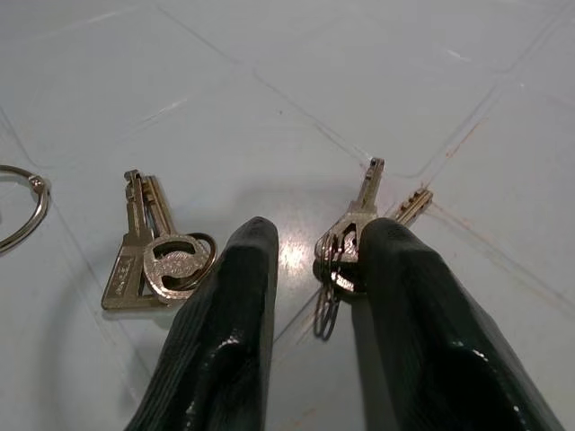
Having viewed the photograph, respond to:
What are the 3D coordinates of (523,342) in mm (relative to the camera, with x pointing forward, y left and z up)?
(99, -63, -36)

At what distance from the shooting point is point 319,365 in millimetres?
93

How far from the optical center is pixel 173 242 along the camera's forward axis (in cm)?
11.4

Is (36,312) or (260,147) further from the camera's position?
(260,147)

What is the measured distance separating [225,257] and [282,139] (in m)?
0.077

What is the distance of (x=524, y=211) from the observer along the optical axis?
13.0 cm

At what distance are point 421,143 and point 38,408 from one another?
0.151 metres

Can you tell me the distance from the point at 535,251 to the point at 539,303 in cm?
1.9

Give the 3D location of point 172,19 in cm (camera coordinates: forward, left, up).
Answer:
(22.4, 7.1, 11.7)

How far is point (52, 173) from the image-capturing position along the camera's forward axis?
0.438 feet

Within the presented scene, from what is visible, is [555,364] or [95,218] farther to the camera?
[95,218]

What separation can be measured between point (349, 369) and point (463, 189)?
0.265ft

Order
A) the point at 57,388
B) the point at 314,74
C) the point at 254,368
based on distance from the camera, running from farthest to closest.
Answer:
1. the point at 314,74
2. the point at 57,388
3. the point at 254,368

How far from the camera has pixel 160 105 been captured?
164 mm

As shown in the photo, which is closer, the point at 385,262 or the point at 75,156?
the point at 385,262

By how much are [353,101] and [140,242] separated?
11.3 centimetres

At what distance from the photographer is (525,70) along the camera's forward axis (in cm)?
19.7

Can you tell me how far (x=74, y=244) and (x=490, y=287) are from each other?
0.128 m

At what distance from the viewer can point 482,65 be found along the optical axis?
198 millimetres

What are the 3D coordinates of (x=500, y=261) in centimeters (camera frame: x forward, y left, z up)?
(11.5, -6.7, -1.6)

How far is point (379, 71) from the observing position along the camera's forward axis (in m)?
0.190

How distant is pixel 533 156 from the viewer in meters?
0.150

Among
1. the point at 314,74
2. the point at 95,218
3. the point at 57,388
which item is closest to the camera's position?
the point at 57,388
